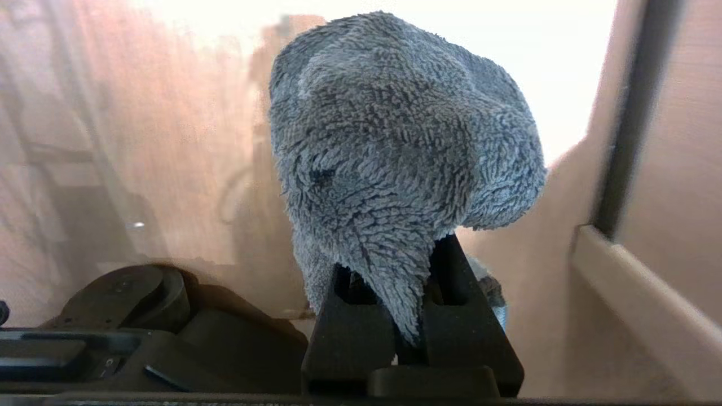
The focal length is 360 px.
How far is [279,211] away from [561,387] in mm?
543

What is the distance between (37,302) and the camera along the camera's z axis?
562mm

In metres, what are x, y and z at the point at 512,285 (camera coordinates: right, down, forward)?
(0.218, 0.114, 0.526)

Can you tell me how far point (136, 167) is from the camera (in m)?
0.463

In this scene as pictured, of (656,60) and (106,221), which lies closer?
(656,60)

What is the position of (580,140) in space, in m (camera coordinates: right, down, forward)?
(0.267, -0.082, 0.441)

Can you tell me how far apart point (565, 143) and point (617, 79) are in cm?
9.0

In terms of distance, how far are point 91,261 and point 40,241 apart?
0.072m

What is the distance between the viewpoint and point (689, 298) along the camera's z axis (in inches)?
13.54

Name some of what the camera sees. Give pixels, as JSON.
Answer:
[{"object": "cloth", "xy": [395, 141]}]

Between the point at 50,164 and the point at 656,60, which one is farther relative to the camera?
the point at 50,164

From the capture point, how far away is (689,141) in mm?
339

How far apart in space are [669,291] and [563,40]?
28.6cm

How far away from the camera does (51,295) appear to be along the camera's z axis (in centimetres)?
55.5

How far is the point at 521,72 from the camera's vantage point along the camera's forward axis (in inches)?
16.11

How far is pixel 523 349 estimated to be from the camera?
56.8cm

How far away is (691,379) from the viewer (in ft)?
1.086
